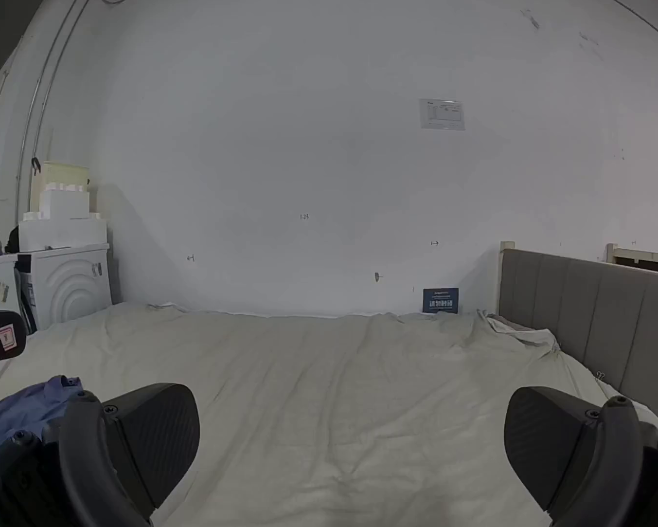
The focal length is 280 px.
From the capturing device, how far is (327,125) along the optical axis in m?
1.212

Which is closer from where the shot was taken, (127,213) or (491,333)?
(491,333)

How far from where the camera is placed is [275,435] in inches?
18.39

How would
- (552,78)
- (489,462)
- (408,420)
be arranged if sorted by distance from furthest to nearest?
(552,78) > (408,420) > (489,462)

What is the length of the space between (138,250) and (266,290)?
87.4cm

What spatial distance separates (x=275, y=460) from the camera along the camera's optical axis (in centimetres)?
40.3

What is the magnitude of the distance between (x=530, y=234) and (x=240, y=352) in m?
1.403

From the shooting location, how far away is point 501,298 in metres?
1.061

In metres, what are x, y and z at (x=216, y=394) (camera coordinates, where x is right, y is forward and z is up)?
(-0.277, 0.592, -0.316)

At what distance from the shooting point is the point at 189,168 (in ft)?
4.354

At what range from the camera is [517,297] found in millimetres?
910

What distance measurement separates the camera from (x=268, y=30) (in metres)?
1.173

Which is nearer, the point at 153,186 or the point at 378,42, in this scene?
the point at 378,42

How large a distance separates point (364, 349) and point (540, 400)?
833 mm

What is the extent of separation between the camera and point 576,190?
1.069 m

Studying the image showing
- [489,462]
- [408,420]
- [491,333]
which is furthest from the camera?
[491,333]

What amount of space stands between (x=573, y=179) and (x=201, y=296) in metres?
2.144

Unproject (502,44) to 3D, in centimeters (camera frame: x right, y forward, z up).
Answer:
(95.5, 101.4, 125.1)

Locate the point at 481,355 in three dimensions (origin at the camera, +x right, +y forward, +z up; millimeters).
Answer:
(441, 701, -276)

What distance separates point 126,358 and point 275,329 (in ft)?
1.868

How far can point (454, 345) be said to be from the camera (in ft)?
2.610

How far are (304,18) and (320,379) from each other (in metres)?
1.732

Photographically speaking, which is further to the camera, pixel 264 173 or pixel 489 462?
pixel 264 173
